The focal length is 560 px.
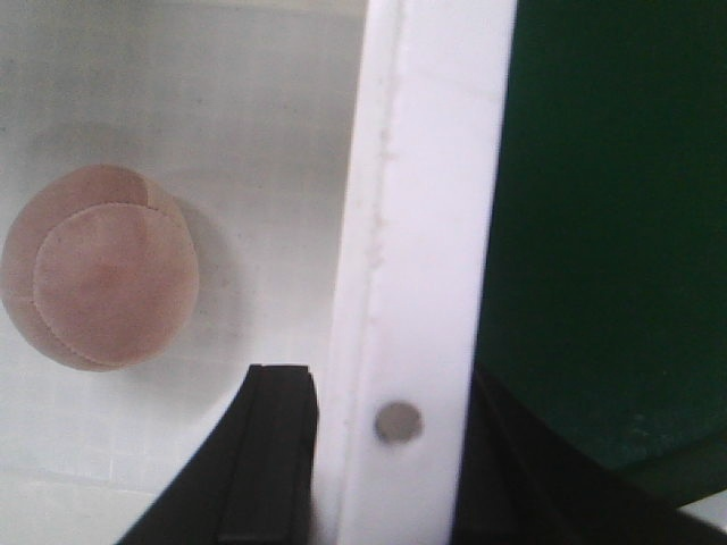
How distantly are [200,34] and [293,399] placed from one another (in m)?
0.231

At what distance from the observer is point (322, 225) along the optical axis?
0.276 metres

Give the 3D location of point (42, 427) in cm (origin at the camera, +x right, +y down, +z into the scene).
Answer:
(-16.2, 8.6, 28.9)

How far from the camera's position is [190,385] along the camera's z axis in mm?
283

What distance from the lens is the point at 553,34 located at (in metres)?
0.281

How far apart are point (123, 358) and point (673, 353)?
25.0 cm

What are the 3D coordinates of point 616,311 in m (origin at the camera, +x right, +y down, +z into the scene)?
(0.124, 0.027, 0.279)

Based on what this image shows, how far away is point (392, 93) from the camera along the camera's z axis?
0.070 metres

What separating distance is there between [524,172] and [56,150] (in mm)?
231

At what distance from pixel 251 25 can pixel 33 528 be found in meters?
0.274

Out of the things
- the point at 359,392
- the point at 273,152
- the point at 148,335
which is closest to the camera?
the point at 359,392

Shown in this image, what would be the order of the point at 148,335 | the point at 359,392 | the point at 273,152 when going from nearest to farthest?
the point at 359,392 → the point at 148,335 → the point at 273,152

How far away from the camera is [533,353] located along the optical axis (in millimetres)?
283

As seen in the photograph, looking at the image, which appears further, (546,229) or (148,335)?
(546,229)

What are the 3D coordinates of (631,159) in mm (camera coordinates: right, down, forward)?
(132, -48, 281)

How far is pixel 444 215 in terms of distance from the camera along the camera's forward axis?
7.1 centimetres

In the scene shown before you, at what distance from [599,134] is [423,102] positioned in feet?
0.796

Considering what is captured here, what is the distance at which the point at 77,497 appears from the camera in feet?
0.947

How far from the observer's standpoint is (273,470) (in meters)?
0.077

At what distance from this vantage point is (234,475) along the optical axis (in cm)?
7.6

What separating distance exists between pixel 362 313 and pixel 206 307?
0.224m

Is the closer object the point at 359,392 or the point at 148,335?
the point at 359,392

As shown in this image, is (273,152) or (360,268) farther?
(273,152)
